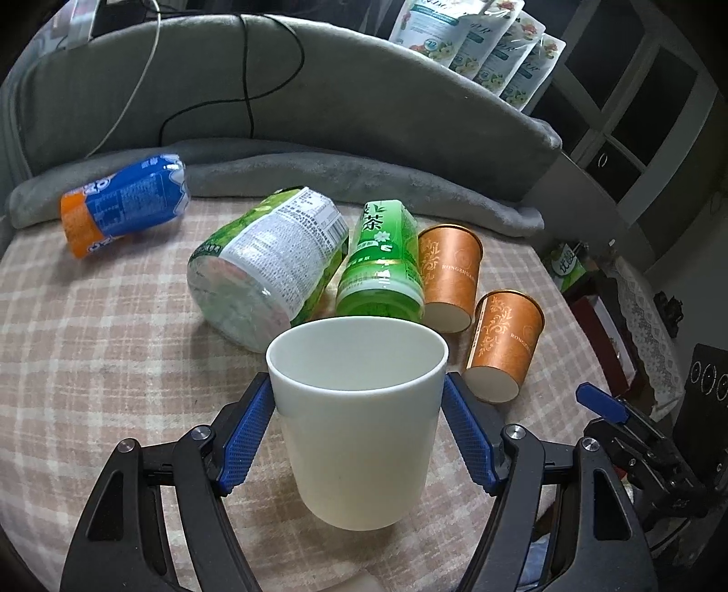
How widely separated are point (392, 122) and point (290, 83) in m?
0.132

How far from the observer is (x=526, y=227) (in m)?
0.415

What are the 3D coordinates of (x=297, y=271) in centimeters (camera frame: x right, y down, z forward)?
(-3.3, -1.7, 14.8)

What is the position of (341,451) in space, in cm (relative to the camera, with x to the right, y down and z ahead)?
(-0.6, 5.1, 8.6)

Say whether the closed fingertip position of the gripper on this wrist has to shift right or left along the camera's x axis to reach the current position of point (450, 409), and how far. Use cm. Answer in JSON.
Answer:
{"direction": "right", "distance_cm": 3.6}

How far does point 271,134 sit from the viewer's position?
26.3cm

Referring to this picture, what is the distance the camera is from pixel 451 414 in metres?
0.100

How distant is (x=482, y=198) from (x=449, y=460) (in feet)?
1.152

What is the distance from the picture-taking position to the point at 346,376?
0.145m

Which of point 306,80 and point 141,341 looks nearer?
point 141,341

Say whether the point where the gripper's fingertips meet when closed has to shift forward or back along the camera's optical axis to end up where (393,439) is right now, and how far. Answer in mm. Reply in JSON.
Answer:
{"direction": "back", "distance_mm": 43}

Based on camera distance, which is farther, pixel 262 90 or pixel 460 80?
pixel 460 80

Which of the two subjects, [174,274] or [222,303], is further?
[174,274]

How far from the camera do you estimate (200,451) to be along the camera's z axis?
0.064 m

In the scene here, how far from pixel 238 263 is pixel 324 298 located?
10.8 centimetres

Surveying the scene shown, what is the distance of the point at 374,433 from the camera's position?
0.084 metres

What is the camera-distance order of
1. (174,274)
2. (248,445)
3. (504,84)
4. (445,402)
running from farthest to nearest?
1. (504,84)
2. (174,274)
3. (445,402)
4. (248,445)

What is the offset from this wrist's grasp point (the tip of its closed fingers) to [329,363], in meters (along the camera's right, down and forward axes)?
(-0.015, -0.004, 0.009)

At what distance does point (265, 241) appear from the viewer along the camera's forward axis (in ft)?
0.460

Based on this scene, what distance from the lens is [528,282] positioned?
379 mm

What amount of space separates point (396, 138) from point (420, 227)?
12.3cm

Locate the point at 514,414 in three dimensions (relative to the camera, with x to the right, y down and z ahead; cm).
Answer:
(15.2, 10.9, 22.7)

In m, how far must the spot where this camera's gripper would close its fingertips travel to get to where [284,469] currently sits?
0.086

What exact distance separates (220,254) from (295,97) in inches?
8.63

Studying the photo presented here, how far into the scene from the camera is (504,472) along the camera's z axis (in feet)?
0.198

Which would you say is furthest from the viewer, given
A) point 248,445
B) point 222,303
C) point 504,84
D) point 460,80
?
point 504,84

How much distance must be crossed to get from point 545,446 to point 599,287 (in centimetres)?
98.9
